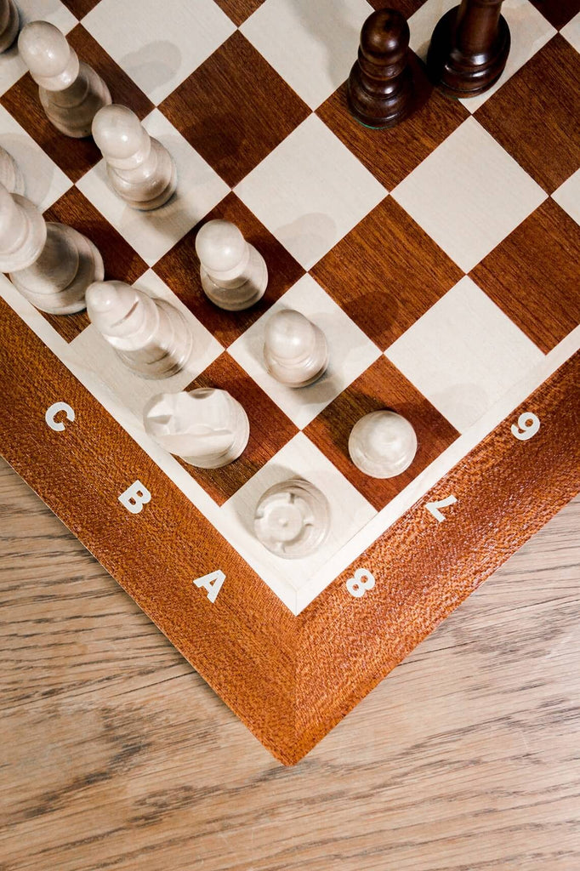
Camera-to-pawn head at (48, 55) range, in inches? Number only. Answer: 14.1
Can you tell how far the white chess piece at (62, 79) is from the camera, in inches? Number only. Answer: 14.6
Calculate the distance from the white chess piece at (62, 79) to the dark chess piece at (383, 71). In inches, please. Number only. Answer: 5.0
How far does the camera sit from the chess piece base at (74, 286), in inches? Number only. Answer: 15.4
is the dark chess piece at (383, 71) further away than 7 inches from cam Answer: yes
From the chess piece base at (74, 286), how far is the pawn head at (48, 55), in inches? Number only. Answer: 3.5
